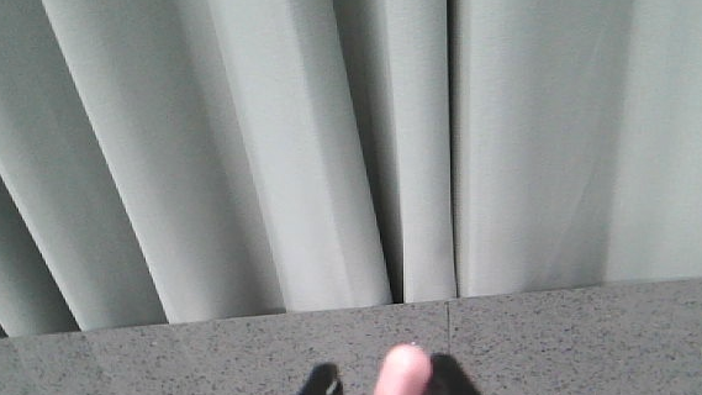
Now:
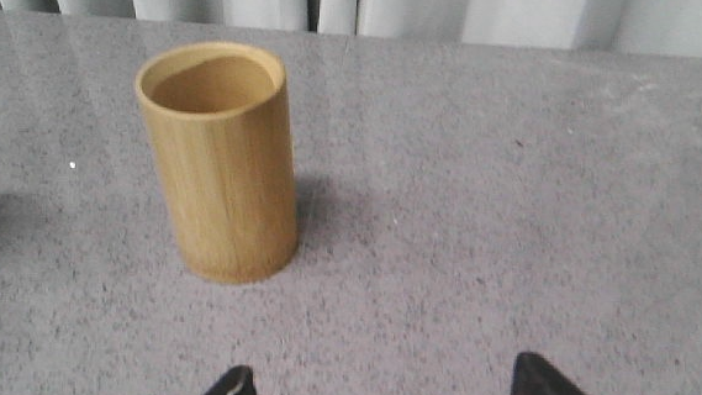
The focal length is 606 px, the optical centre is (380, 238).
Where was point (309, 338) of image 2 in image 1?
out of view
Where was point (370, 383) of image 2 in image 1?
out of view
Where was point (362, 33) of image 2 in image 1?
[467, 296]
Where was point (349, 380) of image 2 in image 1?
out of view
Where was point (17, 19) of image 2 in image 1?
[21, 353]
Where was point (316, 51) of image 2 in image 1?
[408, 342]
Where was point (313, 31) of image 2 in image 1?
[399, 303]
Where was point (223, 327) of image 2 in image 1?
out of view
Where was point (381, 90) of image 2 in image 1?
out of view
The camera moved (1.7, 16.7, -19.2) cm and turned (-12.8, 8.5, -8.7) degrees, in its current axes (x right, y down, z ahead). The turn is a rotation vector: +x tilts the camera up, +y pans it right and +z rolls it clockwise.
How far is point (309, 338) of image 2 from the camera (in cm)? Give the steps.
In image 1: out of view, so can't triangulate
Estimated depth ≈ 36.4 cm
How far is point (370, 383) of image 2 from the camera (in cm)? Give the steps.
In image 1: out of view, so can't triangulate
Estimated depth ≈ 34.4 cm
